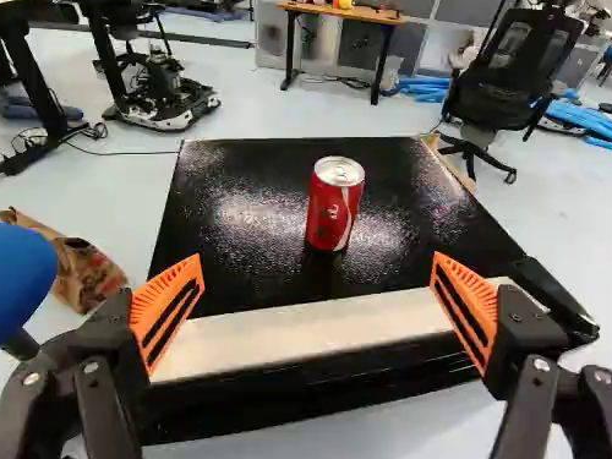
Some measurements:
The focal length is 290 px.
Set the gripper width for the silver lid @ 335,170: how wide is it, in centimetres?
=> approx. 5.4 cm
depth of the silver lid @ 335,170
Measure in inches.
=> approx. 12.3 in
